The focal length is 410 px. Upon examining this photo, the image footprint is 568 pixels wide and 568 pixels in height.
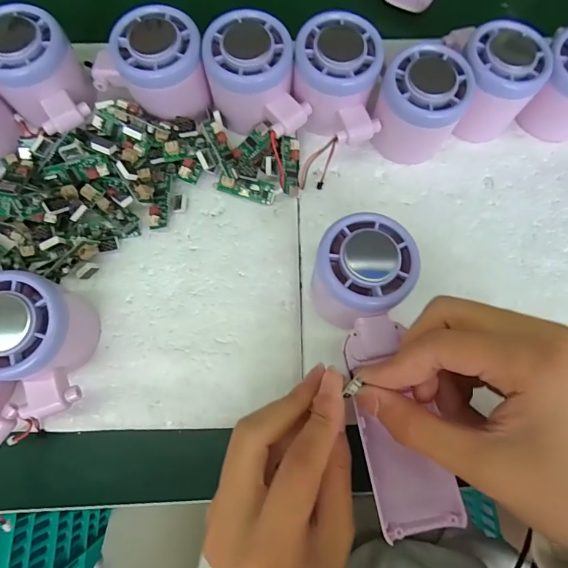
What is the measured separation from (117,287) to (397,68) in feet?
0.743

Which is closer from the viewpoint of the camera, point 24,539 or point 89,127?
point 89,127

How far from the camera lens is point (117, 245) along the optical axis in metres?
0.274

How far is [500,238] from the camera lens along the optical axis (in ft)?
0.926

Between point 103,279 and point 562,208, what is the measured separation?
0.323m

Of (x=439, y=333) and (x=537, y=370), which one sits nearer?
(x=537, y=370)

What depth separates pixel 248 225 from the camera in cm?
28.2

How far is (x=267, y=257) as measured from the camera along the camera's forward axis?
275 millimetres

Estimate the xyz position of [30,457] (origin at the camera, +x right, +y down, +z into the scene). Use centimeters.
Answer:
(-16.5, 11.3, 26.9)

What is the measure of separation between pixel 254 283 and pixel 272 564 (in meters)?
0.155

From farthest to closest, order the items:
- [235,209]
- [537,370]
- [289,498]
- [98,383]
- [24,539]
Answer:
[24,539]
[235,209]
[98,383]
[289,498]
[537,370]

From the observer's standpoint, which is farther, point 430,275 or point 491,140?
point 491,140

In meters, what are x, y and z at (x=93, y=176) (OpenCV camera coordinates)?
(-0.125, -0.071, 0.270)

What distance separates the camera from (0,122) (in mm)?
272

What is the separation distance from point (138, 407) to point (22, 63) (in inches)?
8.63

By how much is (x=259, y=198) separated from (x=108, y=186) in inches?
4.04

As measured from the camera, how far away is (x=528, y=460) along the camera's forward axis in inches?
6.21

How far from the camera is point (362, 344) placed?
22.6 cm

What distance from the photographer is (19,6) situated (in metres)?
0.253

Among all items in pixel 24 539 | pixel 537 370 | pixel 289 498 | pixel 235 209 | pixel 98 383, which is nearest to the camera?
pixel 537 370

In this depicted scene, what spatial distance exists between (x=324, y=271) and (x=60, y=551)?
751 mm

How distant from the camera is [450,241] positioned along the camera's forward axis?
28.1 cm

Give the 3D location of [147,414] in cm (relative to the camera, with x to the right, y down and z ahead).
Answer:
(-8.4, 8.0, 25.2)
